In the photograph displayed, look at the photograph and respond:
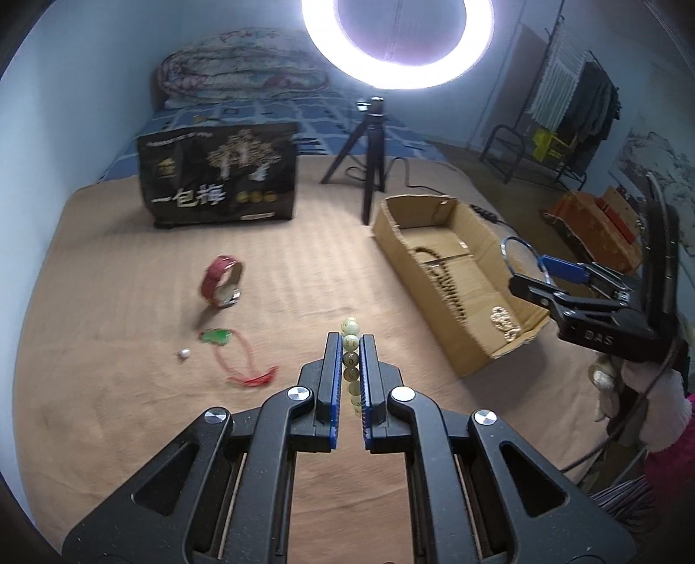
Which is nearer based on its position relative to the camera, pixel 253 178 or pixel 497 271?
pixel 253 178

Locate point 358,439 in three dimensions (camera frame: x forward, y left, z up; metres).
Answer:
(0.219, -0.009, -0.158)

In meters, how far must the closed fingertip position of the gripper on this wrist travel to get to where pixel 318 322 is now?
0.170

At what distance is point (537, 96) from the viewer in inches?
47.28

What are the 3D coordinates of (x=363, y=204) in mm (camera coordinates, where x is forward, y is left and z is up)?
(430, -24, 114)

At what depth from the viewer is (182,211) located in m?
0.328

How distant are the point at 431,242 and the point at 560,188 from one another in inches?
114.73

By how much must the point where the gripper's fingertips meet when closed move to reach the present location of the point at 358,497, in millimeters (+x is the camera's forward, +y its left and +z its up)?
(50, -9, -170)

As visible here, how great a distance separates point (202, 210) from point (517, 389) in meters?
0.503

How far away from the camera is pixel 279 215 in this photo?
388mm

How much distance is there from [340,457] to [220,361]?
0.152 meters

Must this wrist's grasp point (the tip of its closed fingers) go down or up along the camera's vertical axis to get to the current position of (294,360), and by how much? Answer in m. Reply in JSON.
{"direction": "down", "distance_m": 0.054}

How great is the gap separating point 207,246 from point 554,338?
0.567m

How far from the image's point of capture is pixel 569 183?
226.8 centimetres

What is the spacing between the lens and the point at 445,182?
610mm

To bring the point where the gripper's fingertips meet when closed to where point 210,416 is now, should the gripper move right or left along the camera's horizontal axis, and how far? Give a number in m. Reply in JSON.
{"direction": "left", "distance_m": 0.040}

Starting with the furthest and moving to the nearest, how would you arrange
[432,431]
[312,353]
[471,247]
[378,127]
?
[471,247] > [378,127] > [312,353] > [432,431]

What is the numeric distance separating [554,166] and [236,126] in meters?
2.559

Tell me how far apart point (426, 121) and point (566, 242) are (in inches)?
51.58

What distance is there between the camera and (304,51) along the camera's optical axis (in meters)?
0.750

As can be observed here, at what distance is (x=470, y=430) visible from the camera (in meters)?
0.064

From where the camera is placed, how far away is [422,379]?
0.272 m

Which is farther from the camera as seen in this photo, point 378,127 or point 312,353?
point 378,127

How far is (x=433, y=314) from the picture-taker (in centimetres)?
30.1

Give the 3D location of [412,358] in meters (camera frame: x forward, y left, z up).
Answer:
(0.288, -0.072, -0.096)

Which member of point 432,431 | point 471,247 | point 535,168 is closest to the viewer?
point 432,431

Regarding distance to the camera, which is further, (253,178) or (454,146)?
(454,146)
